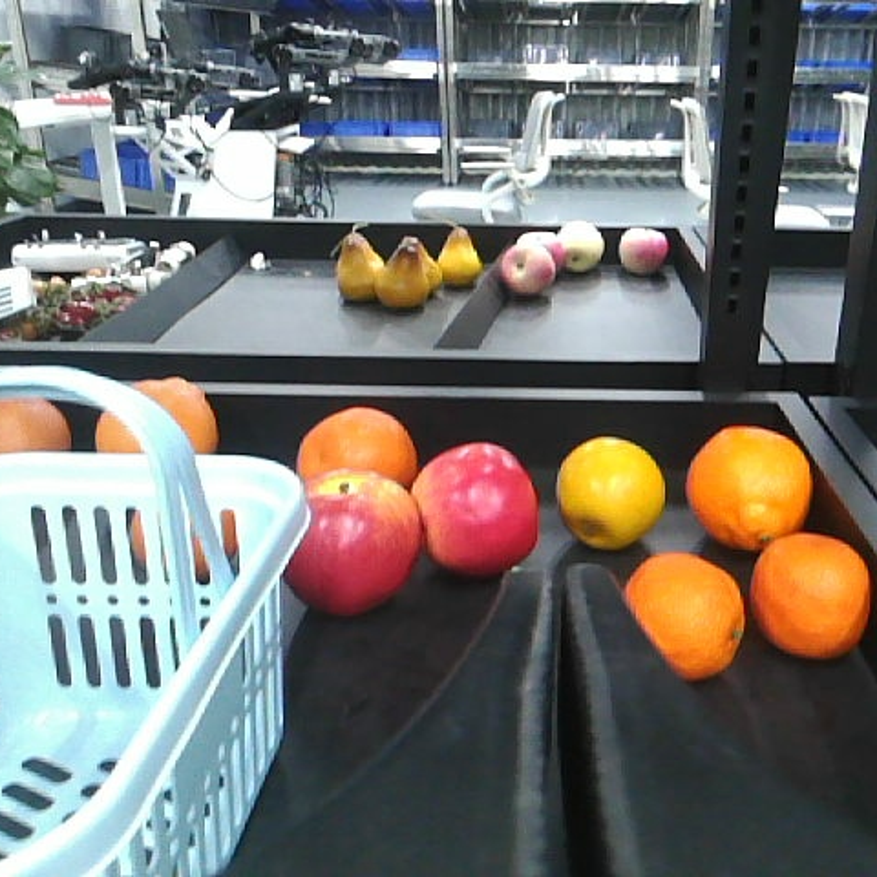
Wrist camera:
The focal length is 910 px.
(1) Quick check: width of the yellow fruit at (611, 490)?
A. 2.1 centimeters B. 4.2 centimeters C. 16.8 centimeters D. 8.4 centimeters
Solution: D. 8.4 centimeters
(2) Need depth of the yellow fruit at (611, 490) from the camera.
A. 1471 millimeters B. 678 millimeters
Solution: B. 678 millimeters
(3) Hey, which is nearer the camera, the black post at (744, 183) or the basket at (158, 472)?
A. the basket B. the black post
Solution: A. the basket
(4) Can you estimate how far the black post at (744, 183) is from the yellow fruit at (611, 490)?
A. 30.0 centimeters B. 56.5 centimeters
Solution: A. 30.0 centimeters
